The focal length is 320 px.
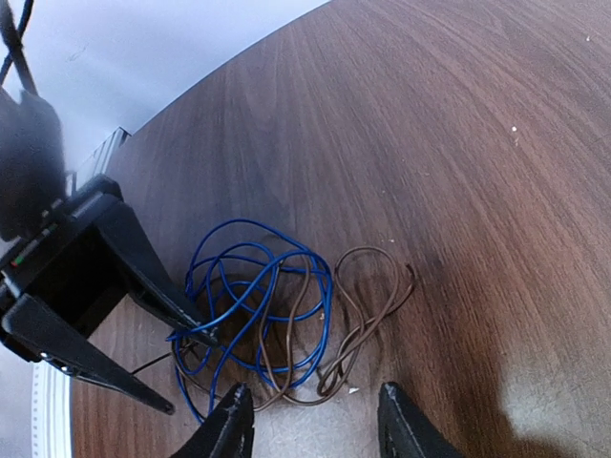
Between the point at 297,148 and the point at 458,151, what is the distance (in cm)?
10.5

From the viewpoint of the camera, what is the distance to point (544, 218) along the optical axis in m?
0.12

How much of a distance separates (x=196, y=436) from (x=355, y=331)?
0.301 ft

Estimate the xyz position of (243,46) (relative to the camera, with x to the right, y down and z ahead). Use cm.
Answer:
(-8.9, -24.4, 38.5)

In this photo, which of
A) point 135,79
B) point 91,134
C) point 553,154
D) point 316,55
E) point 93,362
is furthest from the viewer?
point 91,134

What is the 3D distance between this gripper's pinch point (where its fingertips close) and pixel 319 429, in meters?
0.05

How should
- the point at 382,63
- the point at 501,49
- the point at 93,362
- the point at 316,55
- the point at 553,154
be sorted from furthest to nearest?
the point at 316,55 > the point at 382,63 > the point at 501,49 > the point at 553,154 > the point at 93,362

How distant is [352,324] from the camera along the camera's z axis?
5.62 inches

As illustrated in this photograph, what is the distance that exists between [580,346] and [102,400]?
0.31 m

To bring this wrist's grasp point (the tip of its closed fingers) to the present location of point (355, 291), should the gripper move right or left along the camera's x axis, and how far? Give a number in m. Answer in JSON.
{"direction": "right", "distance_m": 0.020}

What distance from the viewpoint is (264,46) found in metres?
0.32

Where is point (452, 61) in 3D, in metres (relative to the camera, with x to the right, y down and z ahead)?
(0.096, -0.111, 0.183)

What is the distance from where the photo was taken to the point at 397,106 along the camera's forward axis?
188 millimetres

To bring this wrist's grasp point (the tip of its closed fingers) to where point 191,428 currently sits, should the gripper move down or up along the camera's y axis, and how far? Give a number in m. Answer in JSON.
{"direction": "down", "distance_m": 0.063}

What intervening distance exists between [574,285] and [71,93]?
59.7cm

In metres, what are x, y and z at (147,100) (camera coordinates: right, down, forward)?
(-0.248, -0.193, 0.426)

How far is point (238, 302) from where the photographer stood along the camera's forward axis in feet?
0.48

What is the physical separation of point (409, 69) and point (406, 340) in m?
0.17

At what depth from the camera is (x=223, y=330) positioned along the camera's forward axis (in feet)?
0.57

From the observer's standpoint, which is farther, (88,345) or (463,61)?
(463,61)

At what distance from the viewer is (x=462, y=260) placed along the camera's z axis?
13.1 cm

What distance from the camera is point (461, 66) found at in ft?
0.58

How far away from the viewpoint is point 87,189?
0.14 metres

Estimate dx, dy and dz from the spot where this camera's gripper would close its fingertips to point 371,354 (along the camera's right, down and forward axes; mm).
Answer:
(25, 1, 40)

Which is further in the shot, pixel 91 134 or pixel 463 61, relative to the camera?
pixel 91 134

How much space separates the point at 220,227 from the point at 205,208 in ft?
0.09
